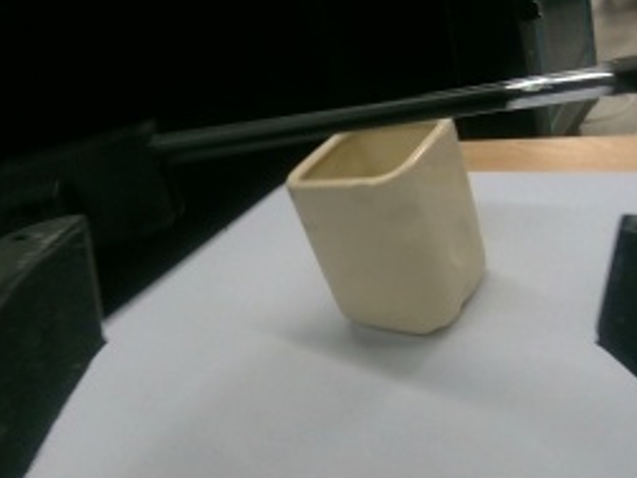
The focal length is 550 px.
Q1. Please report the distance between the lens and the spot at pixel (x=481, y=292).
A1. 34.3 cm

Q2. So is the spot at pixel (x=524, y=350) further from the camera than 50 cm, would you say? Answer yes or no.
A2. No

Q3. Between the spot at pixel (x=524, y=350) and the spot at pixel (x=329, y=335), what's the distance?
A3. 12.2 cm

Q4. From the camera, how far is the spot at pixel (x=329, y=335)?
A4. 35.9 cm

